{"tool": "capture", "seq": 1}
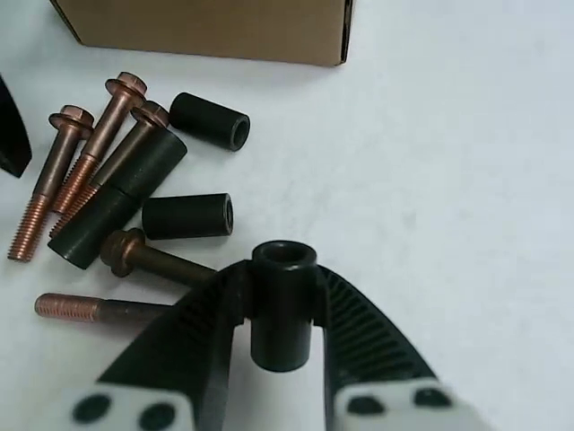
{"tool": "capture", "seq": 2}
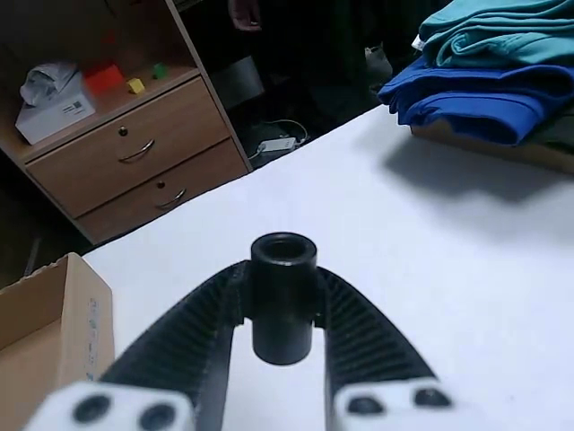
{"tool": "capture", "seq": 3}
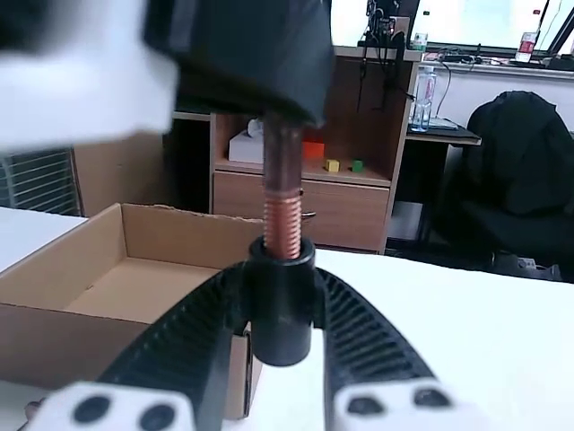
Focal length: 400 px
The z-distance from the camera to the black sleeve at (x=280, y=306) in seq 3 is 12 centimeters.
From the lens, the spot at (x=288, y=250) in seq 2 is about 12 centimeters away.
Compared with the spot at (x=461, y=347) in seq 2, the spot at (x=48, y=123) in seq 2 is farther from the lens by 83 centimeters.
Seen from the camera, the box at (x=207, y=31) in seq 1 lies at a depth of 20 centimeters.
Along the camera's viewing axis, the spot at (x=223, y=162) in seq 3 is 120 centimeters out.
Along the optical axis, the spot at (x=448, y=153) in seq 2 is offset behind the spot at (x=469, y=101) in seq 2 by 7 centimeters.
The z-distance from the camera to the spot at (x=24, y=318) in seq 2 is 34 centimeters.
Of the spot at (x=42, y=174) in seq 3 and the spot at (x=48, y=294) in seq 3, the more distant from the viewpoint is the spot at (x=42, y=174) in seq 3.
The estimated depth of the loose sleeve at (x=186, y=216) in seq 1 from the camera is 17 centimeters.
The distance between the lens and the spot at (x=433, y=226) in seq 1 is 18 centimeters.
